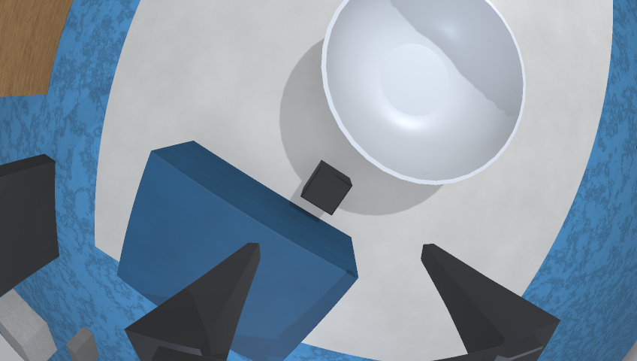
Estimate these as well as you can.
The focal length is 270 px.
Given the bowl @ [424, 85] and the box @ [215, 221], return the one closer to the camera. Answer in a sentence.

Between the bowl @ [424, 85] and the box @ [215, 221], the one that comes first in depth is the box.

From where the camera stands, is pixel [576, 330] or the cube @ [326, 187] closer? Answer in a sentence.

For pixel [576, 330] versus the cube @ [326, 187], closer to the camera is the cube @ [326, 187].

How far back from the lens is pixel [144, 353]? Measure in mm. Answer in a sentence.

The range from the camera to pixel [144, 353] is 55 mm.

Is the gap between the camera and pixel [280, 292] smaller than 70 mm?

Nope

